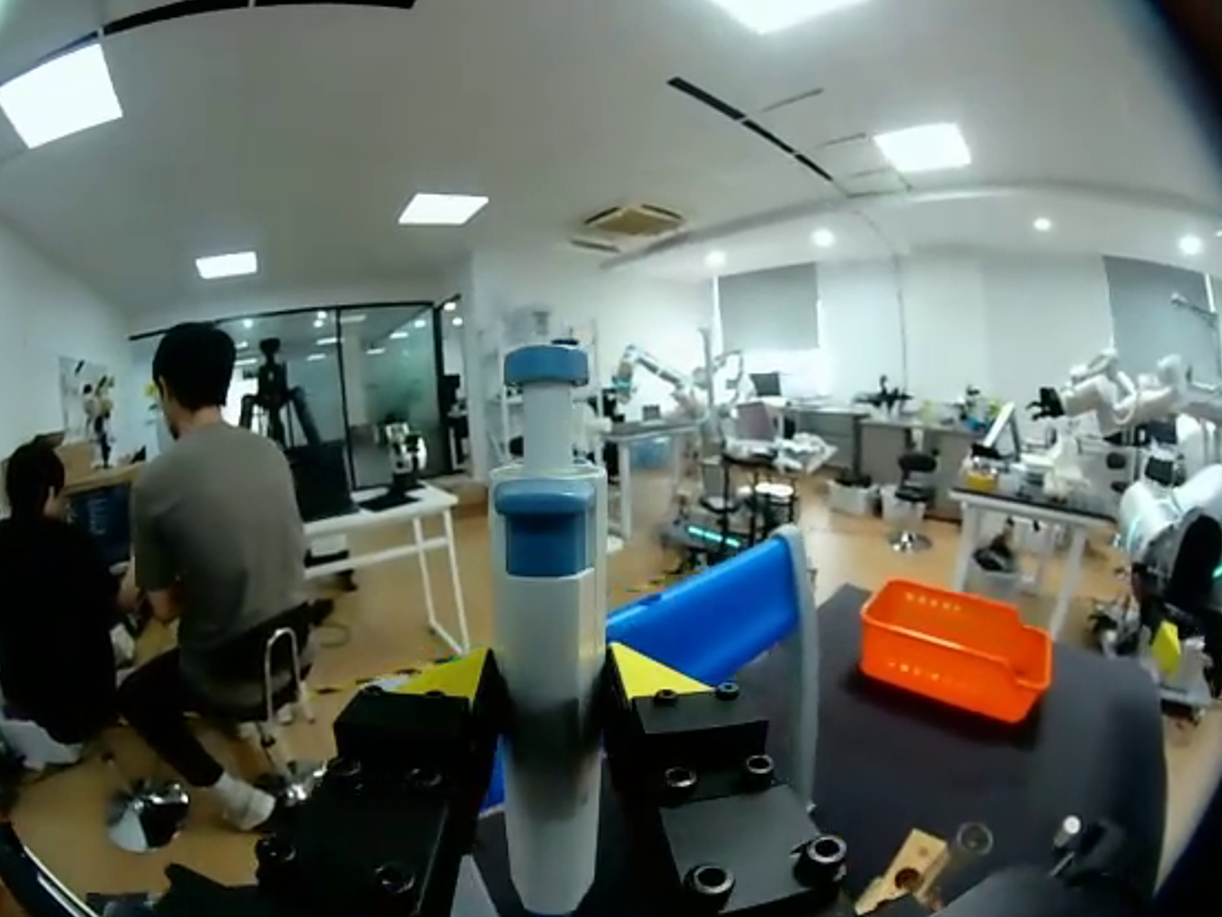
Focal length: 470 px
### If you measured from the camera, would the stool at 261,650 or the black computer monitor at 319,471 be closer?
stool

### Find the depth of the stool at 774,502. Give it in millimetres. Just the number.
2541

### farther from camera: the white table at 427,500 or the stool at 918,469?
stool

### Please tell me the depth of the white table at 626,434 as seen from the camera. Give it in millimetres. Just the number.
3128

